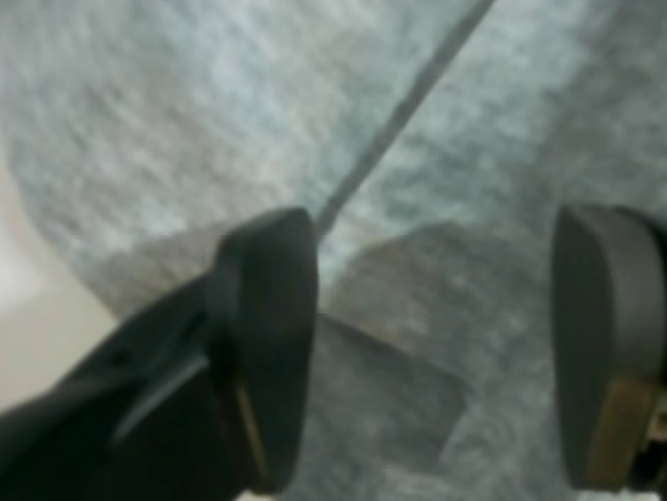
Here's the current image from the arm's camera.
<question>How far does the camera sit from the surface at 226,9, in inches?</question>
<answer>Roughly 4.8in.</answer>
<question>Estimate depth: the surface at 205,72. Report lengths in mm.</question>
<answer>It's about 127mm away.</answer>
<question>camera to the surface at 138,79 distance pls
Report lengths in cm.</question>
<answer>Somewhere near 13.0cm.</answer>
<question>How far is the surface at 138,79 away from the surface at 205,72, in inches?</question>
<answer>Roughly 0.5in.</answer>
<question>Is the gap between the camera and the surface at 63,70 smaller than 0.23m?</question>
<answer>Yes.</answer>
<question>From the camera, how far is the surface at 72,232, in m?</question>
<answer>It's about 0.143m away.</answer>
